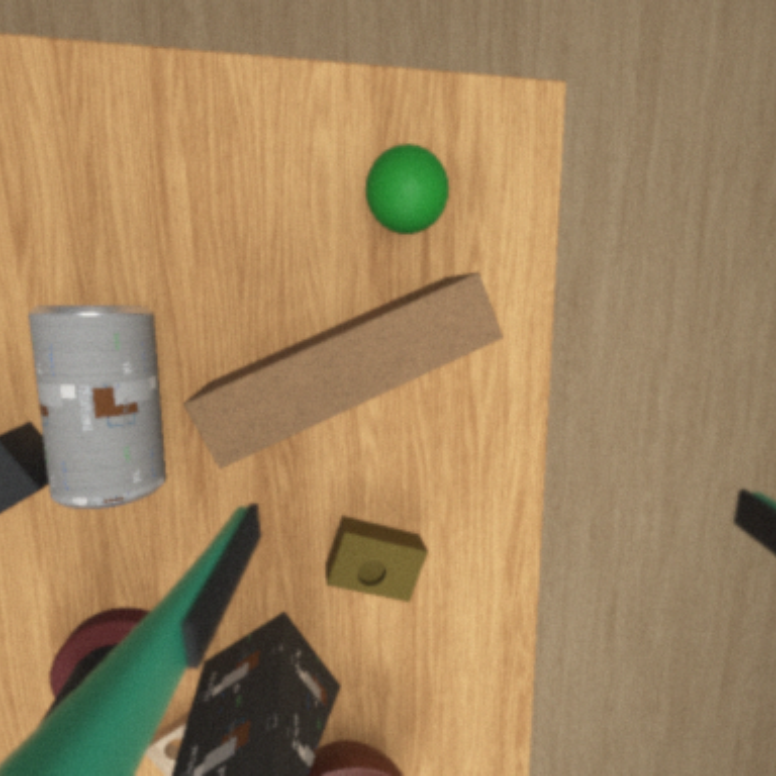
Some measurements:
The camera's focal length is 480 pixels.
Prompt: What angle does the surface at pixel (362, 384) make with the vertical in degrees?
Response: 90

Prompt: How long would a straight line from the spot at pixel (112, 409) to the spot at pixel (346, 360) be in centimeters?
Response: 14.1

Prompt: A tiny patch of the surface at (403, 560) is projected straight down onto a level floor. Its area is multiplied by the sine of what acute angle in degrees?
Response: 90

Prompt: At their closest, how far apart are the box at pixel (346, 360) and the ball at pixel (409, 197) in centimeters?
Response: 3.7

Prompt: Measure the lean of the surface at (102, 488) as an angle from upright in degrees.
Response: 77

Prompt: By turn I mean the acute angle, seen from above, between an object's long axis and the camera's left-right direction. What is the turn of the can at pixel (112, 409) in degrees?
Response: 89

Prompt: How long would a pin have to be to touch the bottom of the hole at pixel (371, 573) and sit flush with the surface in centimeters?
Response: 0.8

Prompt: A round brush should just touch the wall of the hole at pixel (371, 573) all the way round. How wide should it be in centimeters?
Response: 2.2

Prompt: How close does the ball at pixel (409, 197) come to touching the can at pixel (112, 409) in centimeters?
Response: 15.7

